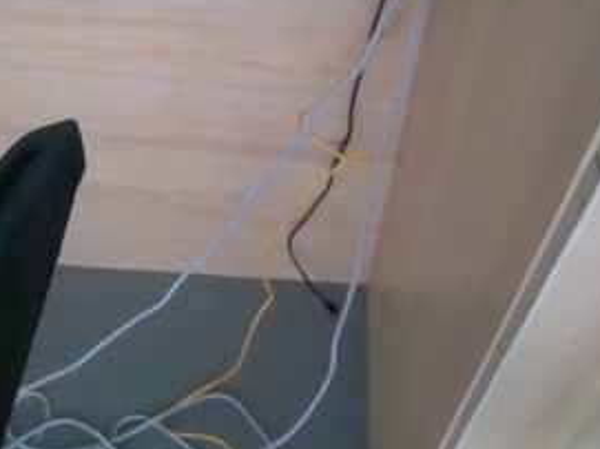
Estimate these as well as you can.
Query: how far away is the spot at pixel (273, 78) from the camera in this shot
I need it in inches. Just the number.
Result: 36.2
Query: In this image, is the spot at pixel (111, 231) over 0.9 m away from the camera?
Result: yes
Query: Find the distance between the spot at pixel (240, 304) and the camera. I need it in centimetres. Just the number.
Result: 119.4
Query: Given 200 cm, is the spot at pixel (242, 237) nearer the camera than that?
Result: yes
